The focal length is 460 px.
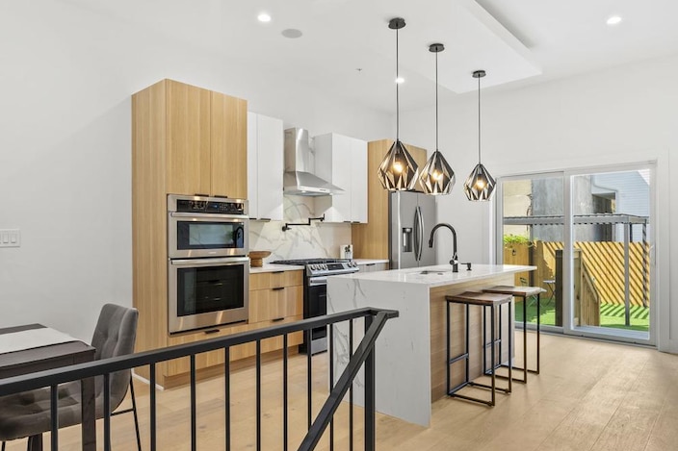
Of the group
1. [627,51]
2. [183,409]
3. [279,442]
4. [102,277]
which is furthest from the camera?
[627,51]

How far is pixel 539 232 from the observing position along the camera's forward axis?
5491 millimetres

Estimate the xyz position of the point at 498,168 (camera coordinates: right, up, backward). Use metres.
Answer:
(1.97, 0.70, -5.66)

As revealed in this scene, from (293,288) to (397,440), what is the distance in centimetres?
215

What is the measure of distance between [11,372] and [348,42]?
11.6 feet

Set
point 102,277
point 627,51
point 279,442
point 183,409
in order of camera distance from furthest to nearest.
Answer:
point 627,51, point 102,277, point 183,409, point 279,442

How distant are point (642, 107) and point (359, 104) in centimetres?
321

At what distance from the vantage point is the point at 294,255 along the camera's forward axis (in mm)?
5201

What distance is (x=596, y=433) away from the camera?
2677mm

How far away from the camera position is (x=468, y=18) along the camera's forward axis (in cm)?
316

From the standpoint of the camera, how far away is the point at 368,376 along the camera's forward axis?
1702mm

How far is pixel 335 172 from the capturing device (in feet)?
17.2

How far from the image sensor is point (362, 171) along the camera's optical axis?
5676 millimetres

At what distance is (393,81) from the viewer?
5377mm

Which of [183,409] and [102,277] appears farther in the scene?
[102,277]

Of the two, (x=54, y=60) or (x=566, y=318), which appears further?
(x=566, y=318)

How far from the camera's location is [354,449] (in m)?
2.48

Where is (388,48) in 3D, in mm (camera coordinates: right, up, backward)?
(398, 1415, -3700)

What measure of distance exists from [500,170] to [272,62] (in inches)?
118

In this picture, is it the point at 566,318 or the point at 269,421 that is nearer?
the point at 269,421

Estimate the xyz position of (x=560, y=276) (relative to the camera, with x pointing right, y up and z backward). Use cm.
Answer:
(257, -60, -532)

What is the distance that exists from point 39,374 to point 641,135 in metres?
5.41

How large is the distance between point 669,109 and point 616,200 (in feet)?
3.30
